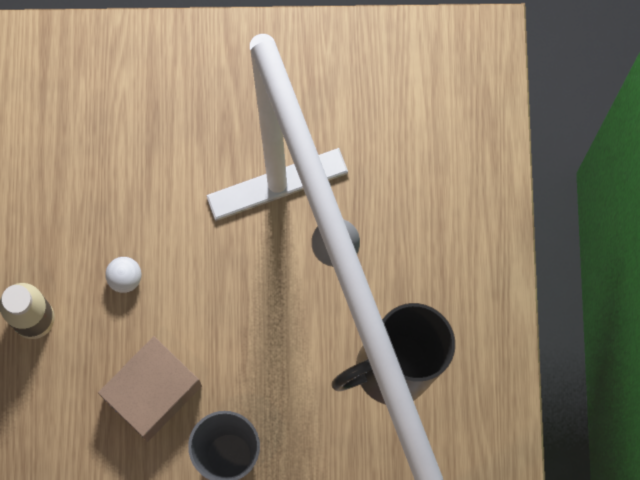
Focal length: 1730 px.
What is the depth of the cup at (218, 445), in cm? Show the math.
Real size ≈ 7.5 cm
Endpoints: (188, 445), (259, 445)
Size in pixels = 259 - 188 = 71 px
Distance from the camera = focal length × real size / size in pixels = 1730 × 7.5 / 71 = 182.7 cm
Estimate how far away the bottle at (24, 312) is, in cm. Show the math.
Real size ≈ 4.7 cm
Endpoints: (11, 326), (42, 295)
Size in pixels = √((42 - 11)² + (326 - 295)²) = 44 px
Distance from the camera = focal length × real size / size in pixels = 1730 × 4.7 / 44 = 184.8 cm
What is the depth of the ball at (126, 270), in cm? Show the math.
Real size ≈ 3.8 cm
Endpoints: (111, 287), (135, 262)
Size in pixels = √((135 - 111)² + (287 - 262)²) = 35 px
Distance from the camera = focal length × real size / size in pixels = 1730 × 3.8 / 35 = 187.8 cm
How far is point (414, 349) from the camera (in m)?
1.575
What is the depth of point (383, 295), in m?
1.942
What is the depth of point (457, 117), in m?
1.990
